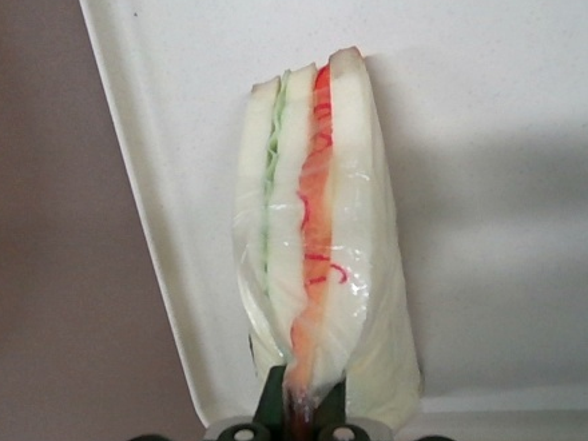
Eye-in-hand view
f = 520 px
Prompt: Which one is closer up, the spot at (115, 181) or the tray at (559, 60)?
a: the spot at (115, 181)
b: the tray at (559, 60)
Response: b

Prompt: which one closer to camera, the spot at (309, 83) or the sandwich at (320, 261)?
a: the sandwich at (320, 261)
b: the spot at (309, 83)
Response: a

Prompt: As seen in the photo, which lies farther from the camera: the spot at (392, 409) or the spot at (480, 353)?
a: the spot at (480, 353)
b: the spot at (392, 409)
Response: a

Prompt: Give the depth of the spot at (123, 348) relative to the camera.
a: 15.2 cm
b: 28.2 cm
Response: b

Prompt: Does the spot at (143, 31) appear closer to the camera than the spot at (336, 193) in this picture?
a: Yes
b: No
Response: b

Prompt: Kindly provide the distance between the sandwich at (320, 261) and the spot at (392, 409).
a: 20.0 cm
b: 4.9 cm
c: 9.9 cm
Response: b

